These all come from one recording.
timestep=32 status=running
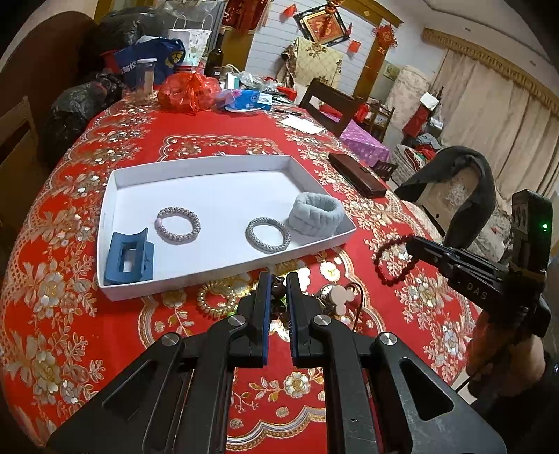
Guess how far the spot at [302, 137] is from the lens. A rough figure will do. The spot at [302, 137] is at a depth of 618 mm.
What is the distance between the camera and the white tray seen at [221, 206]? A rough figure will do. Looking through the camera, the white tray seen at [221, 206] is about 309 mm away.
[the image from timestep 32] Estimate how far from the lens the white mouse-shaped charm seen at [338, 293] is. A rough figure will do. The depth of the white mouse-shaped charm seen at [338, 293] is 232 mm.
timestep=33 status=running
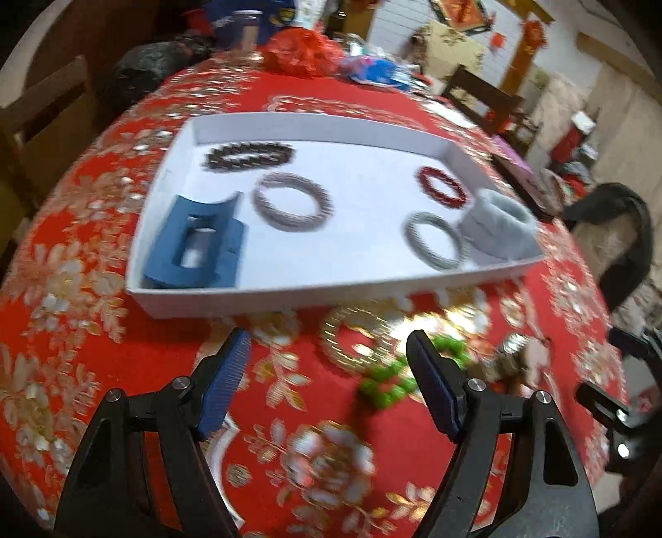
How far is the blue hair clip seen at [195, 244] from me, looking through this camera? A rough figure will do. The camera sees the blue hair clip seen at [195, 244] at a depth of 154 mm.
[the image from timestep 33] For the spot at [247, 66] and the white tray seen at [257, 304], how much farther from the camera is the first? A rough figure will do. The depth of the spot at [247, 66] exceeds that of the white tray seen at [257, 304] by 365 mm.
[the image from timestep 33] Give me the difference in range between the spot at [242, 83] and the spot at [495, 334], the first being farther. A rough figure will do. Depth-wise, the spot at [242, 83] exceeds the spot at [495, 334] by 219 mm.
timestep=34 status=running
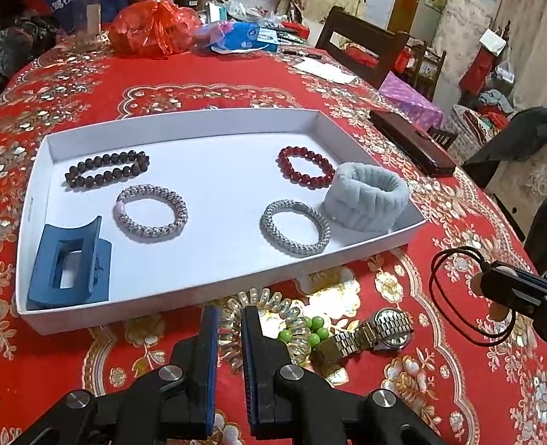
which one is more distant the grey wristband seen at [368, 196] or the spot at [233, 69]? Of the grey wristband seen at [368, 196] and the spot at [233, 69], the one farther from the camera is the spot at [233, 69].
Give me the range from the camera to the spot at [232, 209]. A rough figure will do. In this image, the depth of the spot at [232, 209] is roughly 258 mm.
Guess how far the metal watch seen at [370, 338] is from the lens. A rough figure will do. The photo places the metal watch seen at [370, 338] at a depth of 191 mm.
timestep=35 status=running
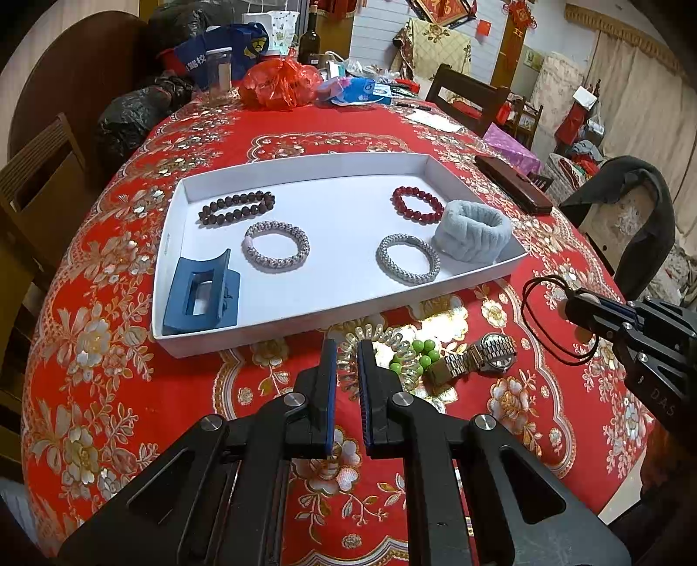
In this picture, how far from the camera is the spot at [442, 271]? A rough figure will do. Measured from the camera, the spot at [442, 271] is 243 mm away.
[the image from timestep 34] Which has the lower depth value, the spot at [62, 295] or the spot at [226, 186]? Of the spot at [62, 295] and the spot at [226, 186], the camera is closer to the spot at [62, 295].
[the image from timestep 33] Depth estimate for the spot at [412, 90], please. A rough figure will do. From the lens, the spot at [412, 90] is about 614 mm away.
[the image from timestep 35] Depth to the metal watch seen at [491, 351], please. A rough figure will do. The camera sees the metal watch seen at [491, 351] at a depth of 185 mm.
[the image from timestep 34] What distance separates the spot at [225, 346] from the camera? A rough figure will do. Relative to the camera, the spot at [225, 346] sits at a depth of 175 mm.
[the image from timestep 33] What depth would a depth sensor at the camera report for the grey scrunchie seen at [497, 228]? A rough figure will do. The camera is separated from the grey scrunchie seen at [497, 228] by 188 mm.
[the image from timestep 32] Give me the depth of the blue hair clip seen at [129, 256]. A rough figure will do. The photo places the blue hair clip seen at [129, 256] at a depth of 211 mm.
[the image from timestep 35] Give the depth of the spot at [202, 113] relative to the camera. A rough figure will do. As far as I can tell, the spot at [202, 113] is 523 mm from the camera.
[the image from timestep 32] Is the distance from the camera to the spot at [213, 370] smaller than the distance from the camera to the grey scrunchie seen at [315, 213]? Yes.
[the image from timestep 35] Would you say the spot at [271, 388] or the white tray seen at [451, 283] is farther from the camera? Measured from the camera, the farther of the spot at [271, 388] and the white tray seen at [451, 283] is the white tray seen at [451, 283].
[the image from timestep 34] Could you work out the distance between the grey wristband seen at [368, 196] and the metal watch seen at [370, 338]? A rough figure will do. Between the grey wristband seen at [368, 196] and the metal watch seen at [370, 338], the distance is 119 mm.
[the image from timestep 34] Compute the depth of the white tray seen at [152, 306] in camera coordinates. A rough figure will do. The white tray seen at [152, 306] has a depth from the camera of 168 mm.
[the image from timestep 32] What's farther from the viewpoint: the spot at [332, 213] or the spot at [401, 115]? As for the spot at [332, 213] and the spot at [401, 115], the farther away is the spot at [401, 115].
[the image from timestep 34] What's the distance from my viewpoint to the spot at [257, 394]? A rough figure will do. The distance between the lens and the spot at [257, 394] is 70 mm.
